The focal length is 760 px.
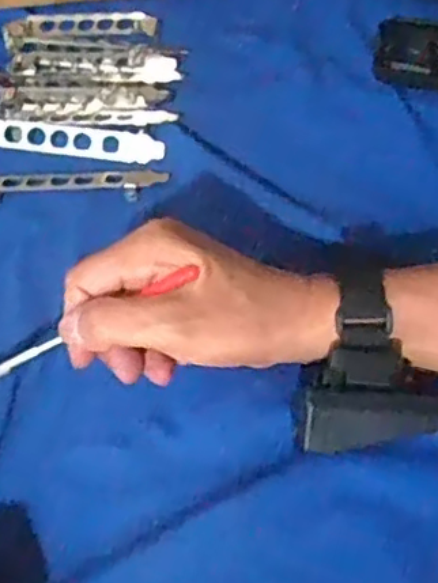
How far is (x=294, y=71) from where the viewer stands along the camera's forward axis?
1.741 ft

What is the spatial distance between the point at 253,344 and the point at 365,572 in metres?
0.123

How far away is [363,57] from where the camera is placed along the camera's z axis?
1.717 feet

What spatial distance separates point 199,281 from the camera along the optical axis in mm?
364

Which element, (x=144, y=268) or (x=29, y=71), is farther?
(x=29, y=71)

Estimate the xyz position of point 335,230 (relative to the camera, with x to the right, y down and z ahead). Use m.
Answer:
(0.071, -0.038, 0.462)

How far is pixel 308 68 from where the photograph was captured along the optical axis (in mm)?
529

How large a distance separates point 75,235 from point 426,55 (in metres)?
0.269

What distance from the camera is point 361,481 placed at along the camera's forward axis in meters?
0.393

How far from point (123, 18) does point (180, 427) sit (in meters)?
0.318

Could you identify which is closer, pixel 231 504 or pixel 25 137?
pixel 231 504

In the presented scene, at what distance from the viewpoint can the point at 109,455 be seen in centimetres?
41.7

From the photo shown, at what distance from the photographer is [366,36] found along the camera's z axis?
539mm

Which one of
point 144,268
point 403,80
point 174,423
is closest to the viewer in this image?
point 144,268

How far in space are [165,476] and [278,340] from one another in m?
0.096

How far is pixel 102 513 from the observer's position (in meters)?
0.403

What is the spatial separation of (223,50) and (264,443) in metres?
0.293

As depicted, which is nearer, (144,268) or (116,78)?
(144,268)

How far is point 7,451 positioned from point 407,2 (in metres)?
0.423

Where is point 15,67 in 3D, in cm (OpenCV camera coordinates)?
(-14.4, -15.9, 53.4)

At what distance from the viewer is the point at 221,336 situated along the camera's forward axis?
36.5cm

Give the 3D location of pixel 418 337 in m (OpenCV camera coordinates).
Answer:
(0.100, 0.023, 0.382)

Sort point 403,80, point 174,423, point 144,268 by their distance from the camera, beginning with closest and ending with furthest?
1. point 144,268
2. point 174,423
3. point 403,80
